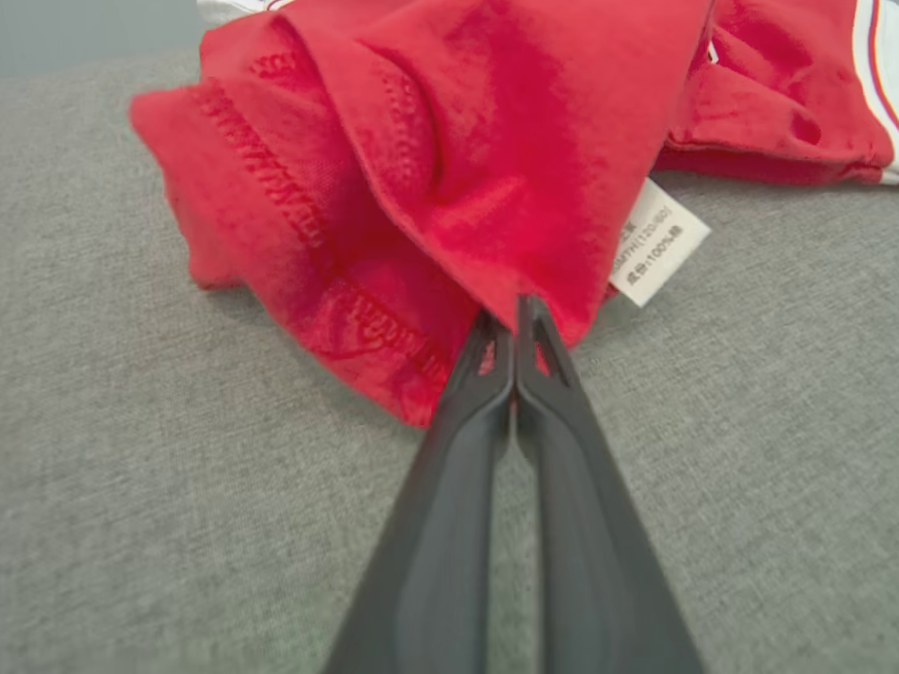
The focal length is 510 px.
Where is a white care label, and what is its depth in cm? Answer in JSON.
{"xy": [666, 231], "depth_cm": 12.3}
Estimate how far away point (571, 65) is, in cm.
10.8
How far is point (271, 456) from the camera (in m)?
0.115
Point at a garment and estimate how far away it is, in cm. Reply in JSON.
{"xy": [417, 136], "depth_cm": 10.2}
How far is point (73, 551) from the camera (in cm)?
10.0
